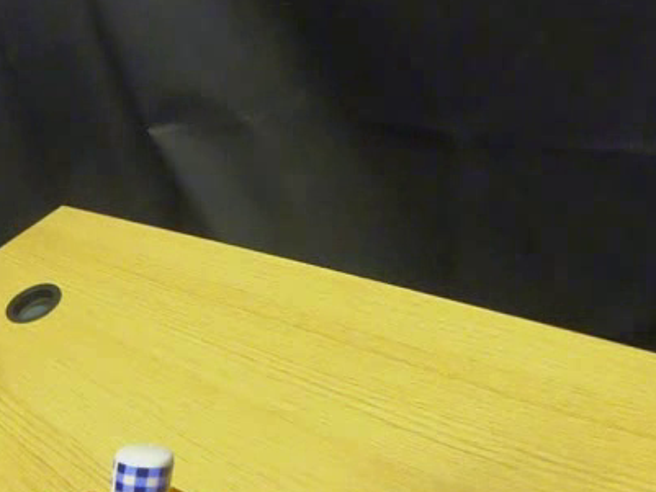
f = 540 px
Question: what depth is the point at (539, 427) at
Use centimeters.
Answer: 26.9 centimeters

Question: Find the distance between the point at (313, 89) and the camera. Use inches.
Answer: 26.7 inches

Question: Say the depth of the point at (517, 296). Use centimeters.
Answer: 71.3 centimeters

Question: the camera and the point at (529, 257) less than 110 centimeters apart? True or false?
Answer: true

